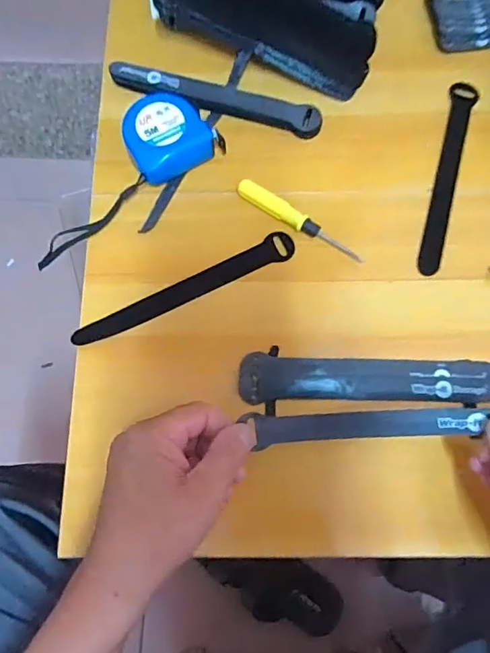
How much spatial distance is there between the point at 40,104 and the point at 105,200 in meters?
0.789

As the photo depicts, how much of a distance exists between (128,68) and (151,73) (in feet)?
0.075

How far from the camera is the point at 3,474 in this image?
0.455 metres

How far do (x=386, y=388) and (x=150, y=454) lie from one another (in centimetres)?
19.7

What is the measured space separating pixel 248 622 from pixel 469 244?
0.660 m

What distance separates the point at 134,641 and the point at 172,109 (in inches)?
30.61

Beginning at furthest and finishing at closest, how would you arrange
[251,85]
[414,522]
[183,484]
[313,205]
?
[251,85], [313,205], [414,522], [183,484]

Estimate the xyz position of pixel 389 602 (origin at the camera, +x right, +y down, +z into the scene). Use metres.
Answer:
(0.224, 0.428, 0.768)

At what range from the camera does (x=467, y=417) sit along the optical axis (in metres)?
0.323

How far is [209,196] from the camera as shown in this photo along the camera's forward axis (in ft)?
1.441

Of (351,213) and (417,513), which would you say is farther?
(351,213)

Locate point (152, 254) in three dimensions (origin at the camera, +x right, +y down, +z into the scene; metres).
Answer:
(-0.080, -0.062, 0.426)

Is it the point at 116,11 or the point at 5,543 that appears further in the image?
the point at 116,11

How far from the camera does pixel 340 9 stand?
439mm

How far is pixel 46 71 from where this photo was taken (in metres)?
1.085

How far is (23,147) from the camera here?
3.389ft

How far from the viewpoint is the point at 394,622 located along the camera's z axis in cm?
76.6

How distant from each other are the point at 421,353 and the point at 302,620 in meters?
0.563

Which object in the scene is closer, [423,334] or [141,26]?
[423,334]

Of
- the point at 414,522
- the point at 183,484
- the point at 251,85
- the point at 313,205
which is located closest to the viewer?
the point at 183,484

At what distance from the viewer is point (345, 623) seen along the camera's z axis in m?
0.774

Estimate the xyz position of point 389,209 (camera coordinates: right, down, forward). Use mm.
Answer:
(125, -101, 428)

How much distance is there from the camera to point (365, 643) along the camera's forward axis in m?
0.768
